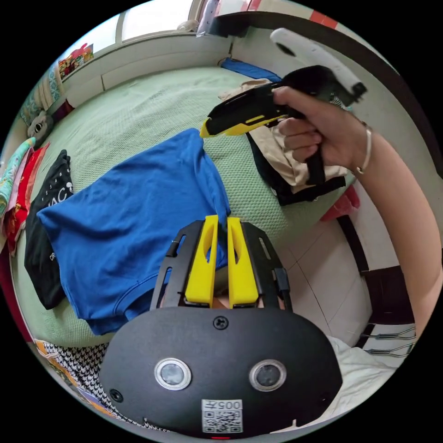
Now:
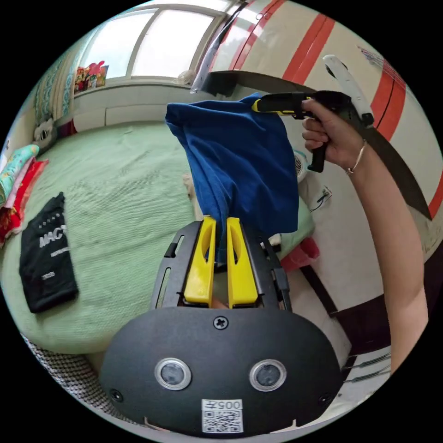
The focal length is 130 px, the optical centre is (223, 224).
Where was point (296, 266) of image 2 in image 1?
[338, 214]
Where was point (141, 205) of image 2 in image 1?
[170, 133]
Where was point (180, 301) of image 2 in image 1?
on the gripper
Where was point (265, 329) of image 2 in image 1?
on the gripper
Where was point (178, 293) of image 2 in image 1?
on the gripper
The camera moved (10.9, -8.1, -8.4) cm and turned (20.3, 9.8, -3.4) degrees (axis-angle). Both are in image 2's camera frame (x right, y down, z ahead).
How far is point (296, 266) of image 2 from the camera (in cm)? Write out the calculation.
In image 1: (338, 214)
Lens distortion: too large to triangulate
Depth by eye ~ 94.7 cm
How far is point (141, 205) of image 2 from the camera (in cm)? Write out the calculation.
In image 1: (170, 133)
Lens distortion: too large to triangulate
Depth by eye ~ 41.3 cm
